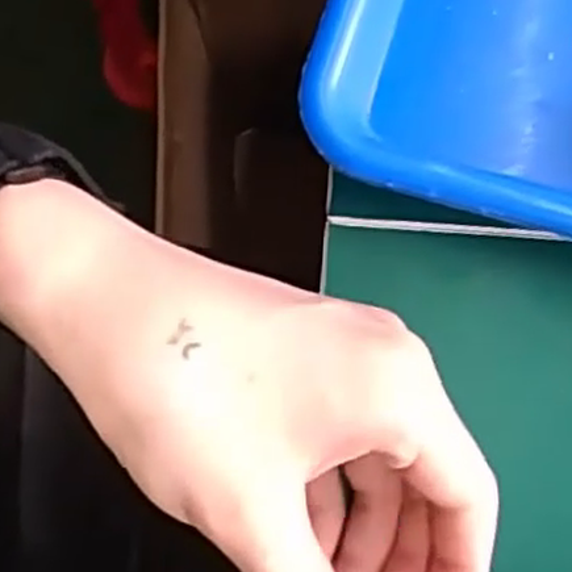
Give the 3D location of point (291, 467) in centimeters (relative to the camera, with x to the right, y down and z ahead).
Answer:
(0.2, 4.4, 24.1)

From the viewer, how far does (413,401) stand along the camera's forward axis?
0.245 metres

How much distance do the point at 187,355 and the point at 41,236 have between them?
0.179 feet

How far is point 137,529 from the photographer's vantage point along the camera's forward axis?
379mm

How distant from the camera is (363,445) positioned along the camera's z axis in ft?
0.801

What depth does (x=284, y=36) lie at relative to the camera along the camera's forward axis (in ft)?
2.421

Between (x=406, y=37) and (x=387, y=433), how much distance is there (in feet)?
0.502

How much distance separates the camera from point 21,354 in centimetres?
36.6

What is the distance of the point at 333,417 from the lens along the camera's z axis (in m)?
0.238

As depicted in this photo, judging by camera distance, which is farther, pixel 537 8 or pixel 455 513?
pixel 537 8

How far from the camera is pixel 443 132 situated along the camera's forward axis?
32.3 centimetres

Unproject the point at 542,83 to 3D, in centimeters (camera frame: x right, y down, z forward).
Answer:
(9.0, -7.1, 32.0)

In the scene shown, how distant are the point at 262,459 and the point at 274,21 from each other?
0.552 metres

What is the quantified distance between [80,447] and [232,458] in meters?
0.153

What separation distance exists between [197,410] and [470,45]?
0.557ft

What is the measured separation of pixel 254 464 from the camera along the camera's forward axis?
0.240m

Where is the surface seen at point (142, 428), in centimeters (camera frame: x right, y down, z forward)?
(-3.5, 3.4, 23.9)

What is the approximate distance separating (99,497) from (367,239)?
5.83 inches

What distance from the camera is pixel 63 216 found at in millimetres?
263
